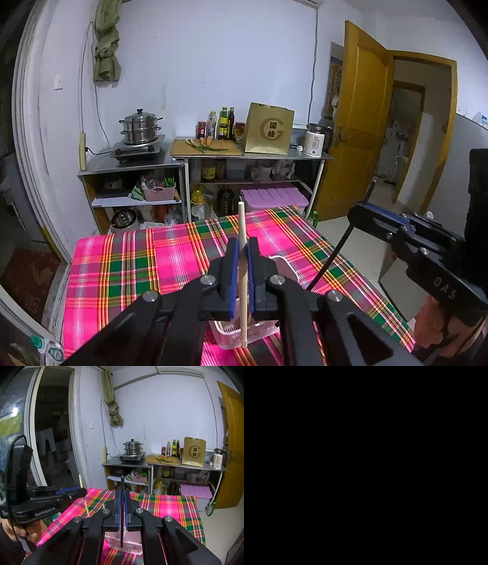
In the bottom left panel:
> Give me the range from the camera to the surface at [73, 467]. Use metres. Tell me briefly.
The distance between the lens and the surface at [73, 467] is 1.851 m.
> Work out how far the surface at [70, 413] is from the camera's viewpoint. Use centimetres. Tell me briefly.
The distance from the camera to the surface at [70, 413] is 100.3 cm.
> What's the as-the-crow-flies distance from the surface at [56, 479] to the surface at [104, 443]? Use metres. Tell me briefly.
The real-world distance between the surface at [56, 479] and the surface at [104, 443] is approximately 2.136 m.
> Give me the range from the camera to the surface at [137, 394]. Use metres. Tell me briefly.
Along the camera's viewing axis, the surface at [137, 394] is 1.218 m out.
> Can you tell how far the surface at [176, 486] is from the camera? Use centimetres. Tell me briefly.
The surface at [176, 486] lies at roughly 136.2 cm from the camera.
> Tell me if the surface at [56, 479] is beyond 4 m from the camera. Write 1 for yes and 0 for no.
0
